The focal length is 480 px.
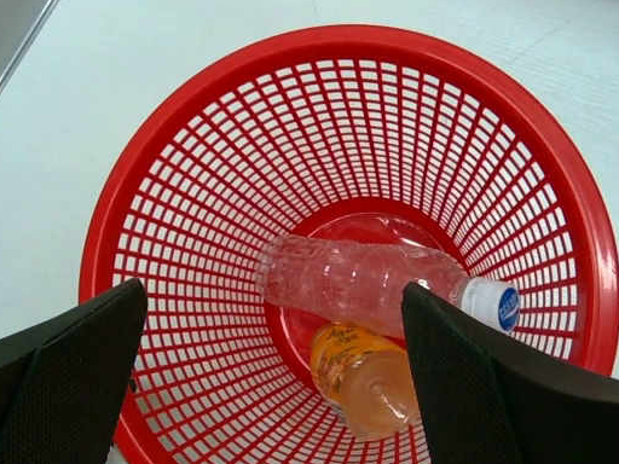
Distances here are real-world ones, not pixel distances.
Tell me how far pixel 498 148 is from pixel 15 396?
0.763ft

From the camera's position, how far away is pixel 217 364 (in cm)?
32.1

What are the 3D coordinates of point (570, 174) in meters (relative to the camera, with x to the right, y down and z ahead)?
(0.108, -0.024, 0.200)

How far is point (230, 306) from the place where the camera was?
0.37 m

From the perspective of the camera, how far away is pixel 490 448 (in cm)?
8.3

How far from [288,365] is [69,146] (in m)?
0.36

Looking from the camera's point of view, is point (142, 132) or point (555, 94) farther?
point (555, 94)

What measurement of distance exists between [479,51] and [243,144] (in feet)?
0.88

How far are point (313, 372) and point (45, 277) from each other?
1.129 ft

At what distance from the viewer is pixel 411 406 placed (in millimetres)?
303

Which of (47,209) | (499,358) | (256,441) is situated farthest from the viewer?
(47,209)

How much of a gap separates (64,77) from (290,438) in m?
0.51

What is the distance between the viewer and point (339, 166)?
36.8cm

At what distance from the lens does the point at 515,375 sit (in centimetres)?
7.8

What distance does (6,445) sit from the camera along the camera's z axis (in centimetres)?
7.5

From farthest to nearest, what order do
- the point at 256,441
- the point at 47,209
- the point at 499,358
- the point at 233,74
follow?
the point at 47,209
the point at 256,441
the point at 233,74
the point at 499,358

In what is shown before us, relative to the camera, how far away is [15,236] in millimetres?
537

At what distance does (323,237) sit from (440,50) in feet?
0.78

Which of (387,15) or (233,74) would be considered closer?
(233,74)

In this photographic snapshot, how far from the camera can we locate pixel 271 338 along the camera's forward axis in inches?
16.32

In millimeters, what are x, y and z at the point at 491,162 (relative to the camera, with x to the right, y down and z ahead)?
(97, -37, 255)

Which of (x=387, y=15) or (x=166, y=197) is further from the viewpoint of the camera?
(x=387, y=15)

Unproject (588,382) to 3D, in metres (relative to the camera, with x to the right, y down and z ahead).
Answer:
(0.043, 0.023, 0.074)
